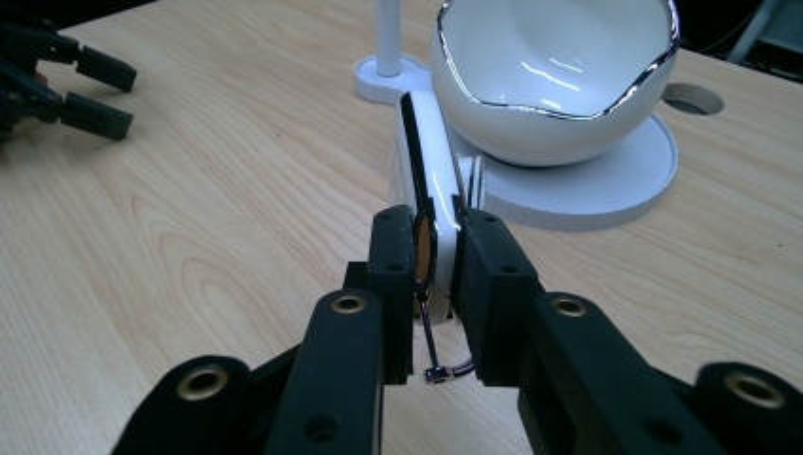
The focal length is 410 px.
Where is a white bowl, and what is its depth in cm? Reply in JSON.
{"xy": [553, 67], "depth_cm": 28.5}
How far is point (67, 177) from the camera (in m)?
0.29
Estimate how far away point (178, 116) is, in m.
0.34
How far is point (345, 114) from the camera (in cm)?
33.2
